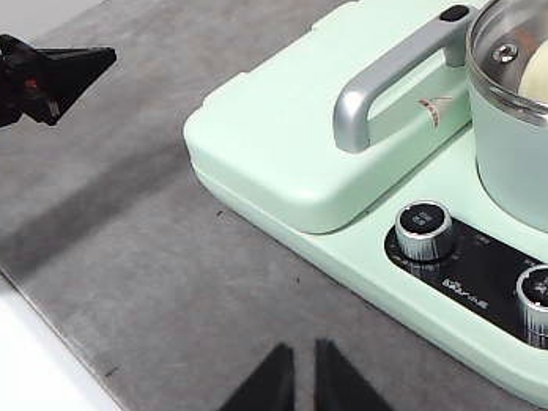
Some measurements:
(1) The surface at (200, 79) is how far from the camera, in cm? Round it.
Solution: approx. 74 centimetres
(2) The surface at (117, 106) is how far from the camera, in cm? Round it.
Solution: approx. 75 centimetres
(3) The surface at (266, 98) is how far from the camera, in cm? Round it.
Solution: approx. 53 centimetres
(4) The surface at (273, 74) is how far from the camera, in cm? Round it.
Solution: approx. 55 centimetres
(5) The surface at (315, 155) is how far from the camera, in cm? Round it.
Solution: approx. 46 centimetres
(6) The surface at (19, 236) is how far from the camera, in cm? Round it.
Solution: approx. 63 centimetres
